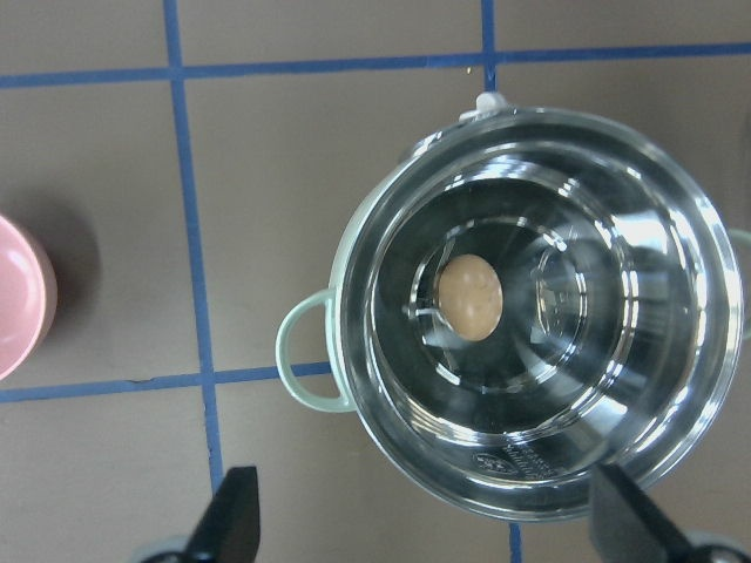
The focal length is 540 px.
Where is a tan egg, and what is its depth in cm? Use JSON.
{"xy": [471, 293], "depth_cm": 38.4}
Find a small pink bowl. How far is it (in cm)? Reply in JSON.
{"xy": [27, 276], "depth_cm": 39.9}
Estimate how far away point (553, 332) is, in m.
0.410
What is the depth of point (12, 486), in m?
0.419
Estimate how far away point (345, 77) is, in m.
0.420
